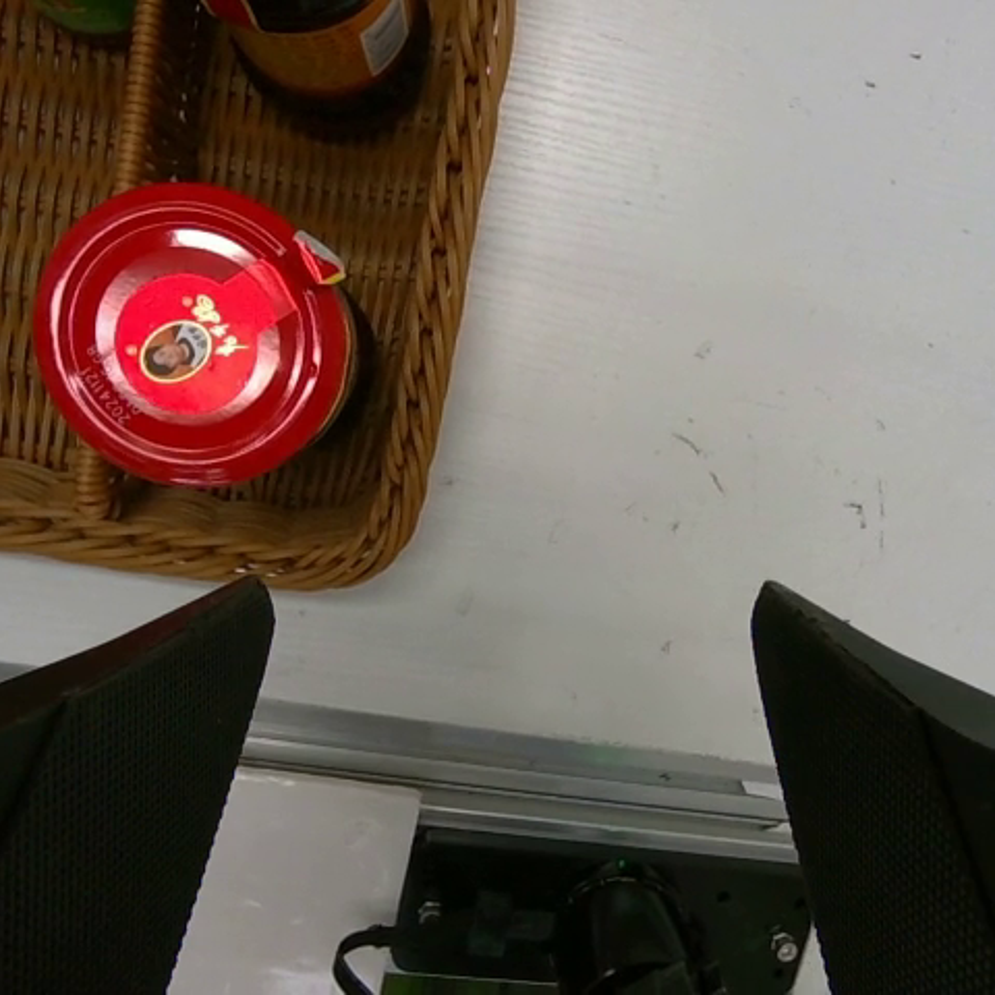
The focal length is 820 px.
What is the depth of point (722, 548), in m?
0.358
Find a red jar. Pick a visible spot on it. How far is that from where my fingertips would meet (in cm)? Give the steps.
Where the fingertips would meet: at (509, 600), depth ≈ 14.9 cm
Red jar: at (200, 326), depth ≈ 17.5 cm
Forward = object depth − fingertip depth = 17.5 − 14.9 = 2.6 cm
Right of the fingertips ≈ -6.8 cm
Down from the fingertips ≈ -5.6 cm
Straight-line distance = √(forward² + right² + down²) = √(2.6² + (-6.8)² + (-5.6)²) = 9.2 cm
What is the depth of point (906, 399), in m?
0.355
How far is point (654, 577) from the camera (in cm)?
35.7
